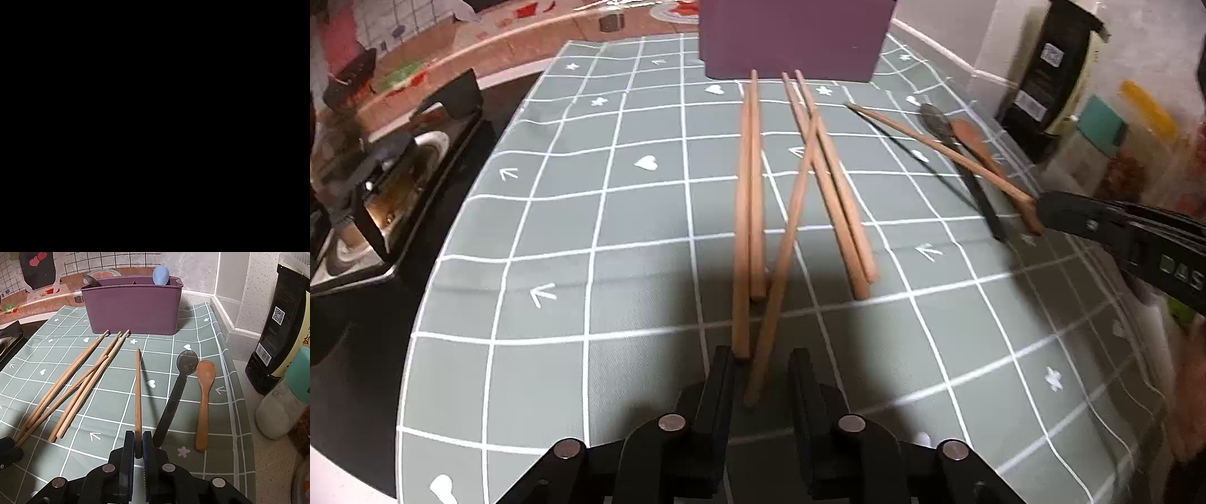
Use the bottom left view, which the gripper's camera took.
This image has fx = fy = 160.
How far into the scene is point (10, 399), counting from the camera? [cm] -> 19.8 cm.
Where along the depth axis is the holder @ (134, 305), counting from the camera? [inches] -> 11.0 in.
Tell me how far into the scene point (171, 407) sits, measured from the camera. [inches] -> 7.9 in.
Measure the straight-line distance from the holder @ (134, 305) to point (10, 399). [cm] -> 27.8 cm.
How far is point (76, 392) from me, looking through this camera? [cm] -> 21.6 cm.
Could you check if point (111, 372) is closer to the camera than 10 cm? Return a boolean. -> False
